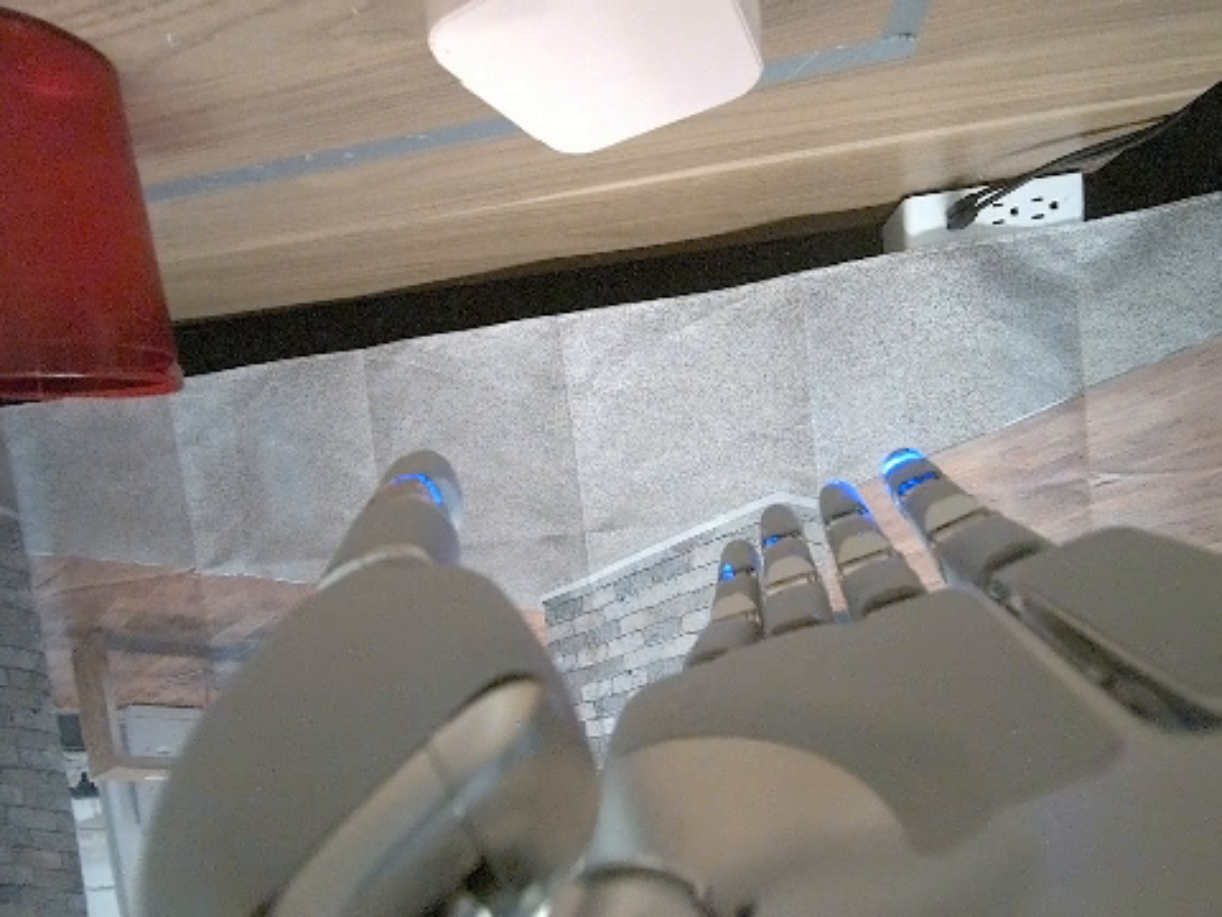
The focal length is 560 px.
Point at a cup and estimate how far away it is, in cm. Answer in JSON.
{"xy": [42, 215], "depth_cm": 21.9}
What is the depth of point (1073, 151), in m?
0.422
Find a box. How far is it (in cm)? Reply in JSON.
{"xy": [596, 64], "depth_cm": 19.6}
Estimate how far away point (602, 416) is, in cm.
53.7
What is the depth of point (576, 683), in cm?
56.2
